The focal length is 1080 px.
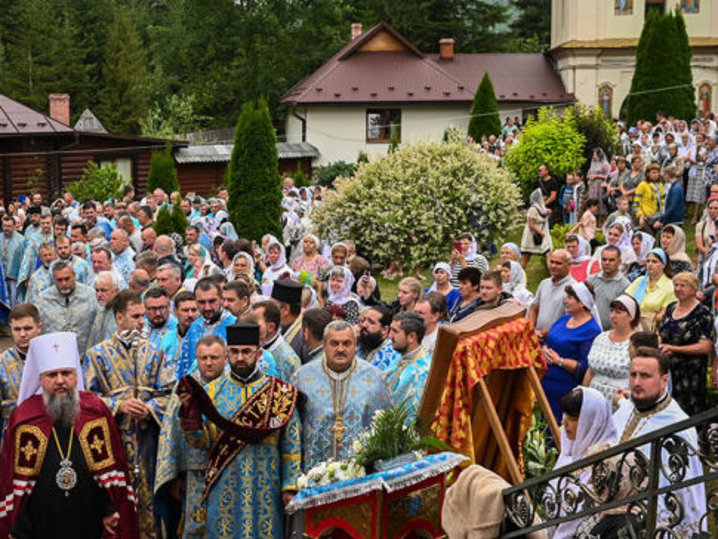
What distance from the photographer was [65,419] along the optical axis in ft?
20.4

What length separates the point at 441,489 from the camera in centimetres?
609

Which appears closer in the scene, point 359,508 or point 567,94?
point 359,508

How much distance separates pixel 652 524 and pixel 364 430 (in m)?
2.94

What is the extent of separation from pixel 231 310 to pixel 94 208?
12.1 metres

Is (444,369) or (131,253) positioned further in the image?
(131,253)

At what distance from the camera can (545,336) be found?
10.0 meters

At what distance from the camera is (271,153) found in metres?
21.5

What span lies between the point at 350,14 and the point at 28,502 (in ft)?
146

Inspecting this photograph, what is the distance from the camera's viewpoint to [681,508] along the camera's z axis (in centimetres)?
478

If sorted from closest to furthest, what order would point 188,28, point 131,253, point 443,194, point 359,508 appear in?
point 359,508 < point 131,253 < point 443,194 < point 188,28

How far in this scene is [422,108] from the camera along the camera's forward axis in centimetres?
4102

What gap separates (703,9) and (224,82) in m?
18.6

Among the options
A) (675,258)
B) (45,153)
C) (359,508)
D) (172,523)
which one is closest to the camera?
(359,508)

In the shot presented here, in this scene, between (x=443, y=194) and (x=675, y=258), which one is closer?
(x=675, y=258)

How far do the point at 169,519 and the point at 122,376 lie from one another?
112cm

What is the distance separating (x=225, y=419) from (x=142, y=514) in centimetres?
156

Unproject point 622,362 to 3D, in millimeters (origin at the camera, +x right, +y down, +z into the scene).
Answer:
(1917, 681, 8375)

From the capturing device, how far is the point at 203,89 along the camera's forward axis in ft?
150

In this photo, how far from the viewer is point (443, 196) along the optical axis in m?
17.6

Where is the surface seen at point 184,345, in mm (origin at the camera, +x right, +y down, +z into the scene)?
(-1373, 601, 8438)

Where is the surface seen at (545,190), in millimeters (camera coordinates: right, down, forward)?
(3903, -1692, 23843)

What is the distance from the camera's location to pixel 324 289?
39.9 ft
